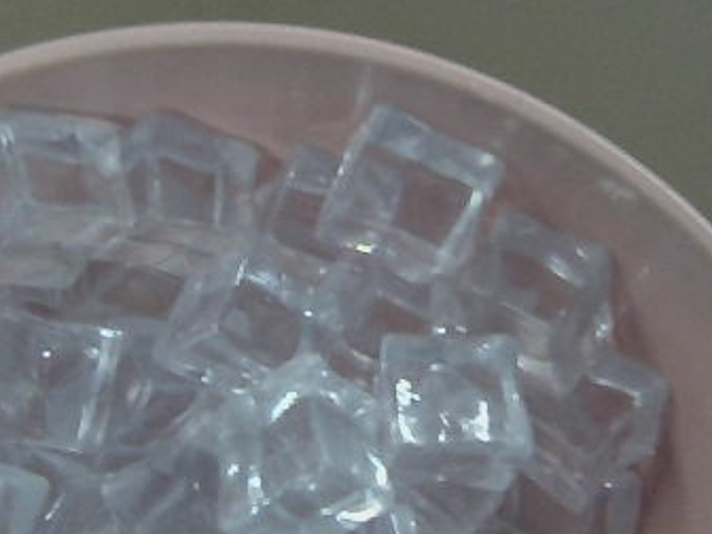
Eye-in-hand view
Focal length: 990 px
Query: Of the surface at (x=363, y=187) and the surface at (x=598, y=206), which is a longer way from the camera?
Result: The surface at (x=598, y=206).
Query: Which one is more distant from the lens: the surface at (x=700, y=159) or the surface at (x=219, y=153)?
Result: The surface at (x=700, y=159).
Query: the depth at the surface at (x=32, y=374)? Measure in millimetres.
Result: 177 mm.
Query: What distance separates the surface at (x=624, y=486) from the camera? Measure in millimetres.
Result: 208 mm.
